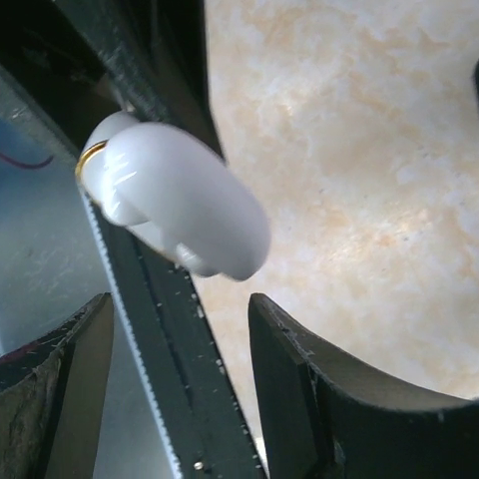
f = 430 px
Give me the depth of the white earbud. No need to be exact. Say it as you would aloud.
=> Ninety-five millimetres
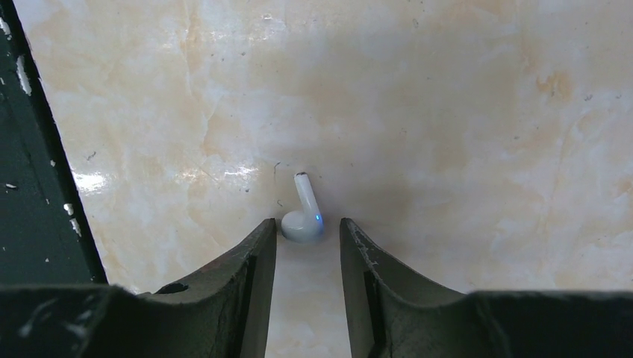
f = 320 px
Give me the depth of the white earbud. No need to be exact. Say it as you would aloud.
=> One hundred fifty-one millimetres
